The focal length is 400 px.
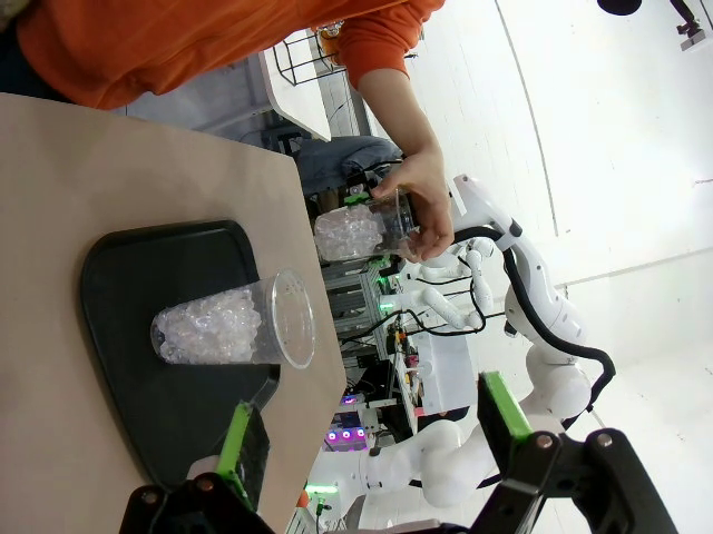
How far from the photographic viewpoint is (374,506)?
3143mm

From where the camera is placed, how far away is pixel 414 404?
281.1cm

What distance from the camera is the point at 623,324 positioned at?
12.565 ft

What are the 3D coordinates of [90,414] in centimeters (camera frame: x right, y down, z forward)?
(-22.8, 10.4, 26.4)

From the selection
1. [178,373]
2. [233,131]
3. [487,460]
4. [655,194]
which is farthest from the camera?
[655,194]

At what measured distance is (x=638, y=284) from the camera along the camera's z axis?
3.684m

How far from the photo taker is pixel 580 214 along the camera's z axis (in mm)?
3671

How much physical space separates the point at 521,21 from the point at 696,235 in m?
2.998

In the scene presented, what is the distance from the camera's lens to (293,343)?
1.225 feet

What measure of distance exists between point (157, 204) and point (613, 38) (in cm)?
465.8

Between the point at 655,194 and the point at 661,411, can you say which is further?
the point at 655,194

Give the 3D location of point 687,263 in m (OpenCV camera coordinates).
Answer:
(3.584, -0.287, 3.477)

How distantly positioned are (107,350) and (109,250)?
0.299ft

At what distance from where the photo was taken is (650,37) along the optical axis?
9.665ft

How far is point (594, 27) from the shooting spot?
121.65 inches

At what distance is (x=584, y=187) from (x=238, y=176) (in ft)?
12.903

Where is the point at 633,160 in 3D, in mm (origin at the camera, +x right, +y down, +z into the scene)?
(2760, -1331, 3388)

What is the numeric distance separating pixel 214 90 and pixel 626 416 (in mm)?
4426

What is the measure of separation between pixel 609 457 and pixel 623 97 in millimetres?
4558

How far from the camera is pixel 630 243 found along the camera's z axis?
3611 millimetres

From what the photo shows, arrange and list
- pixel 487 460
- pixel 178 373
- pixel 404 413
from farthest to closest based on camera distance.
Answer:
pixel 404 413 → pixel 487 460 → pixel 178 373

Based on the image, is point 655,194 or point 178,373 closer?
point 178,373

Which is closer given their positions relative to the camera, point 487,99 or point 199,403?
point 199,403
